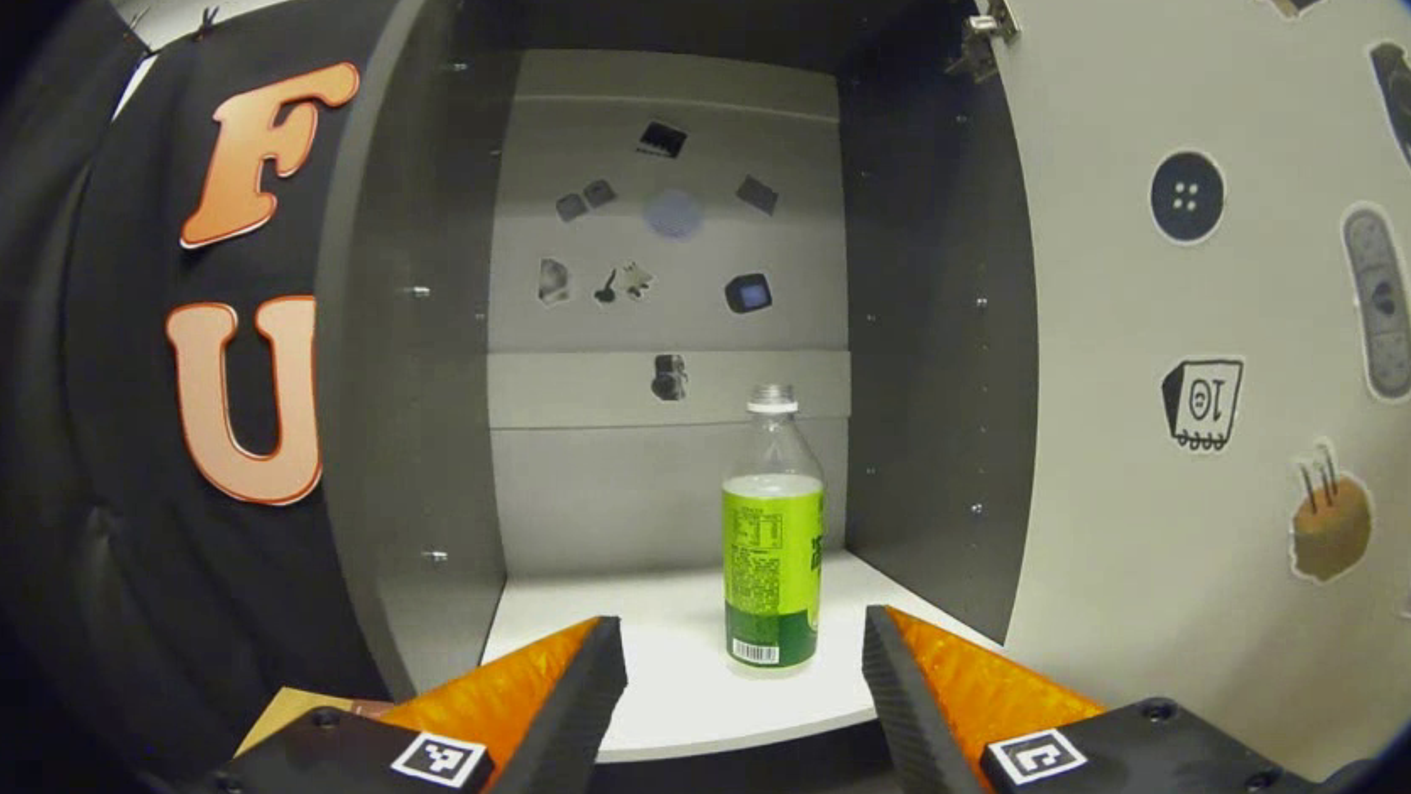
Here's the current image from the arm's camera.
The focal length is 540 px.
<question>I need the width of the bottle at (x=771, y=489).
a) 8.4 cm b) 12.3 cm c) 5.8 cm</question>
<answer>c) 5.8 cm</answer>
<question>what depth is the bottle at (x=771, y=489) at
a) 30.3 cm b) 15.3 cm</question>
<answer>a) 30.3 cm</answer>
